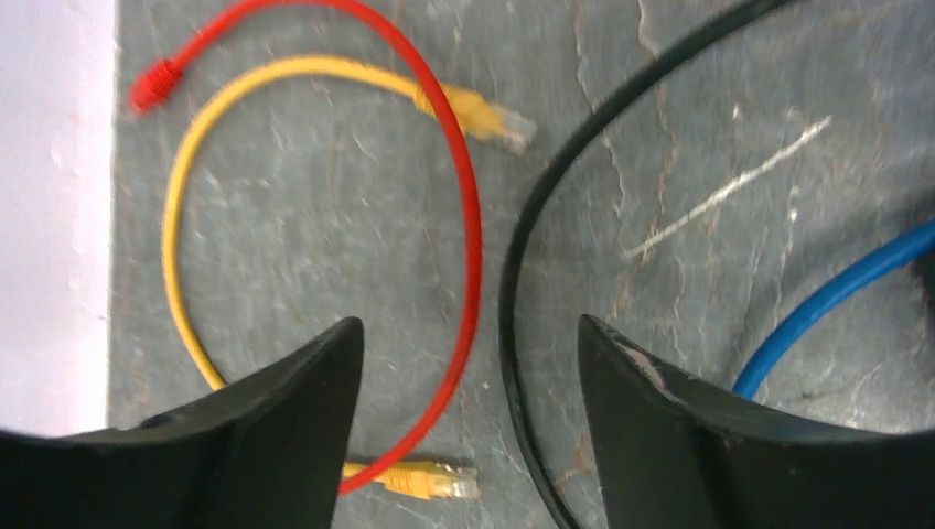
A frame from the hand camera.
Question: Do you know how far the fingertips are from the red plug at 153,87?
A: 21.9 centimetres
B: 11.7 centimetres
C: 6.3 centimetres
D: 3.3 centimetres
Answer: A

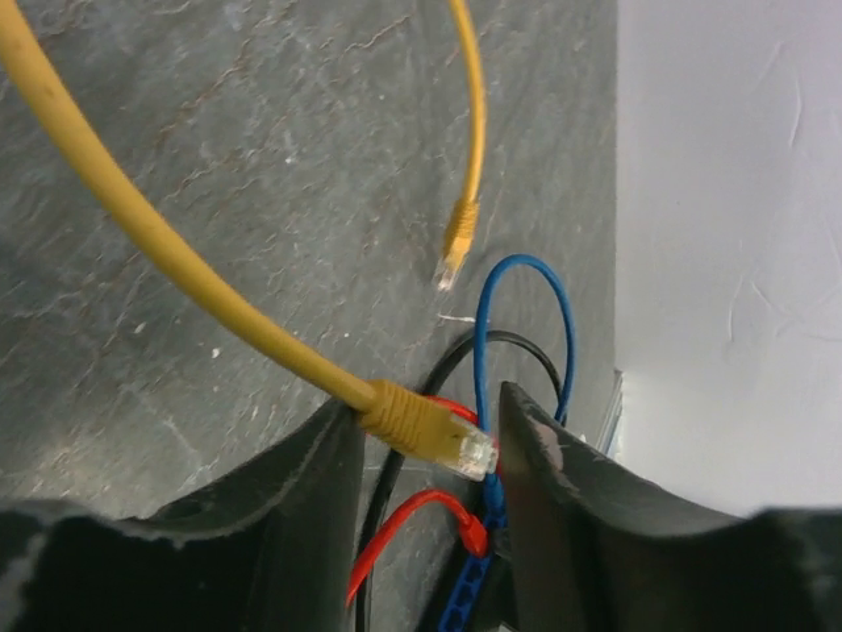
Question: Do you know how far the fingertips are from the yellow plug at 405,420?
A: 4.6 centimetres
B: 9.7 centimetres
C: 2.2 centimetres
Answer: C

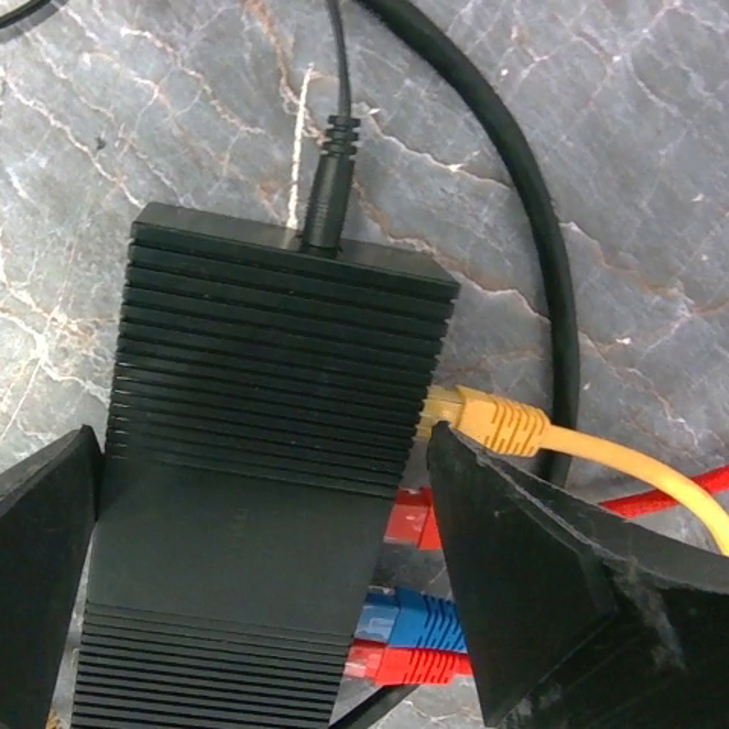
Question: Do you know how far the fingertips are from the yellow connector at 503,424?
A: 23.8 centimetres
B: 11.5 centimetres
C: 5.6 centimetres
D: 2.7 centimetres
Answer: C

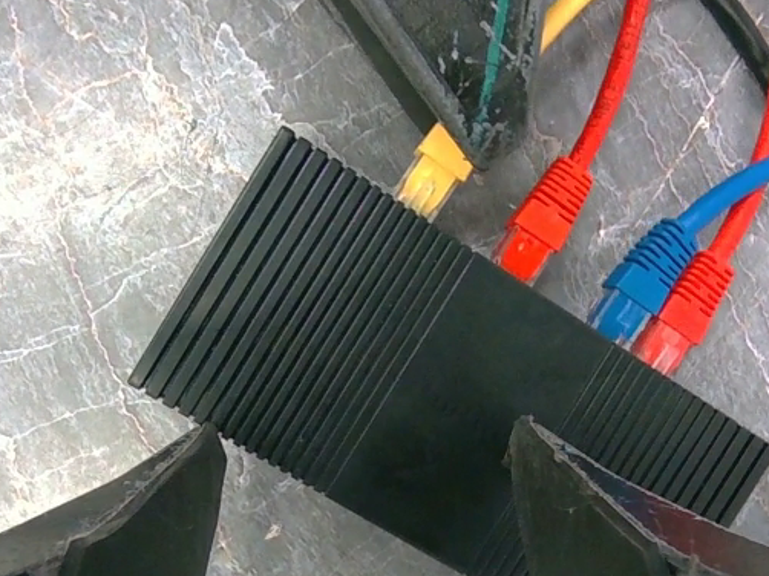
Question: Do you know how far the fingertips are from the red plug at 539,225?
A: 3.3 centimetres
B: 6.5 centimetres
C: 24.2 centimetres
D: 12.5 centimetres
Answer: B

